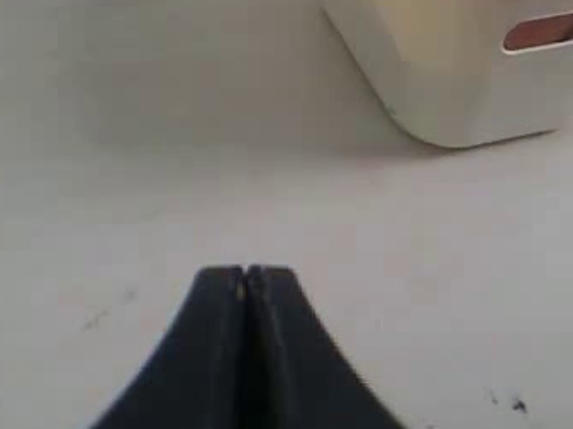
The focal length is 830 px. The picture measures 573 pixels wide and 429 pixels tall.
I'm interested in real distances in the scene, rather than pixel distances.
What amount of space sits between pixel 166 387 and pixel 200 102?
54.3 centimetres

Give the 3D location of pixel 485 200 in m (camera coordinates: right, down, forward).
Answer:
(0.131, -0.010, 0.563)

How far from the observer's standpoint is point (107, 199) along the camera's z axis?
0.552 metres

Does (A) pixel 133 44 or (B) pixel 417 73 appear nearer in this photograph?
(B) pixel 417 73

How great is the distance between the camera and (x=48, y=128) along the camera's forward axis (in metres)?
0.593

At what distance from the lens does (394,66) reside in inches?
22.52

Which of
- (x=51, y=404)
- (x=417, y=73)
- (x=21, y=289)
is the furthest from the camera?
(x=417, y=73)

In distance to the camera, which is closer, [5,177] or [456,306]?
[456,306]

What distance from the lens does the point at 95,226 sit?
537 millimetres

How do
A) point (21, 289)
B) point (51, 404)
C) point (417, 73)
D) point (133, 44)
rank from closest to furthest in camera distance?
point (51, 404) < point (21, 289) < point (417, 73) < point (133, 44)

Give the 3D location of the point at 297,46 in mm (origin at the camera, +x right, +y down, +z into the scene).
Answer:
(9, -135, 663)

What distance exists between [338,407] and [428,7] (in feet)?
1.481

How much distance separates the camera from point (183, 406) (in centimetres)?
8.2

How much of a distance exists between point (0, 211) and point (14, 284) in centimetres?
6.1

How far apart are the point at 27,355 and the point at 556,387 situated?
0.290m

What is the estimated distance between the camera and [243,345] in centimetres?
9.6

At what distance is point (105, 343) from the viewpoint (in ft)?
1.582

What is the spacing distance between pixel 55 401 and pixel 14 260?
101mm

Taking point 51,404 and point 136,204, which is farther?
point 136,204

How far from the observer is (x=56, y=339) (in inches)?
18.99

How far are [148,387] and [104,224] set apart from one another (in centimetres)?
46.3

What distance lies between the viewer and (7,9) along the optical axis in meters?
0.683

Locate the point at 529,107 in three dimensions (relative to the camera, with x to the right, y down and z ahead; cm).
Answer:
(16.5, -7.3, 57.2)
